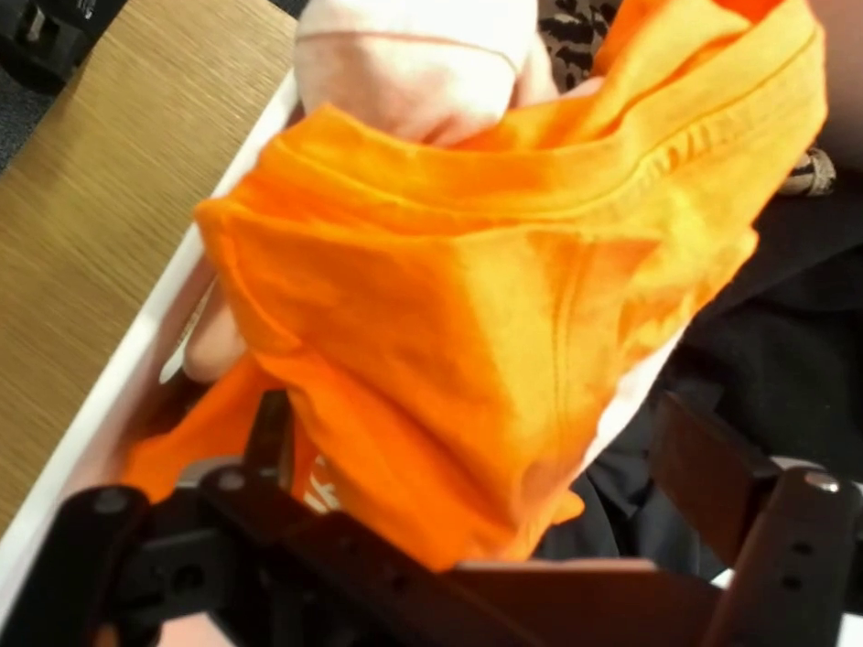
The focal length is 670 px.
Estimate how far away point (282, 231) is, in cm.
12.8
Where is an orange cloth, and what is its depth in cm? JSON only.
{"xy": [458, 282], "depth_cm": 11.6}
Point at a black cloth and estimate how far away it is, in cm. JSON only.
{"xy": [800, 360], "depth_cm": 25.6}
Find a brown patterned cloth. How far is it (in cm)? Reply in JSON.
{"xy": [577, 16], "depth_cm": 21.9}
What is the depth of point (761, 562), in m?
0.087
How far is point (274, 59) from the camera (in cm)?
31.7
